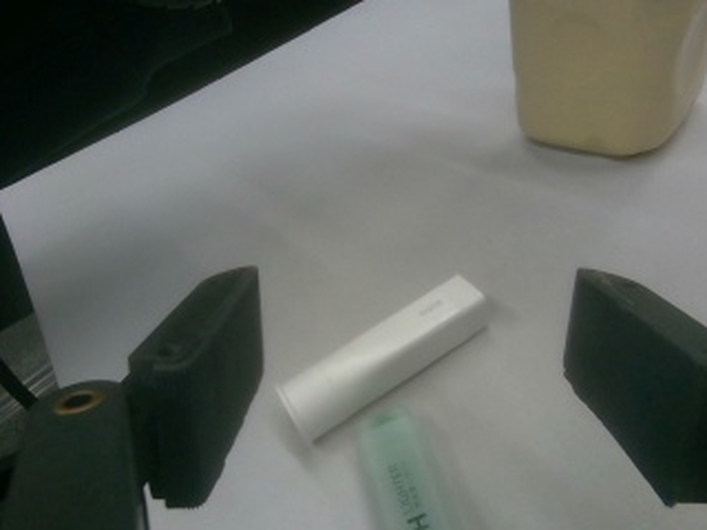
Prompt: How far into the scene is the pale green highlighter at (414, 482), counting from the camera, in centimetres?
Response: About 15.1 centimetres from the camera.

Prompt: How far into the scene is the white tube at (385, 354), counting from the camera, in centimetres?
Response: About 18.3 centimetres from the camera.

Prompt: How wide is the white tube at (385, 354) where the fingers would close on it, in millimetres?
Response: 24 millimetres wide.

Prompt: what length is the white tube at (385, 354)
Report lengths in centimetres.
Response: It's 8.7 centimetres long.

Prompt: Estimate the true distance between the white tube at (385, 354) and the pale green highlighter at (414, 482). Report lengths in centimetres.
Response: They're about 4.8 centimetres apart.

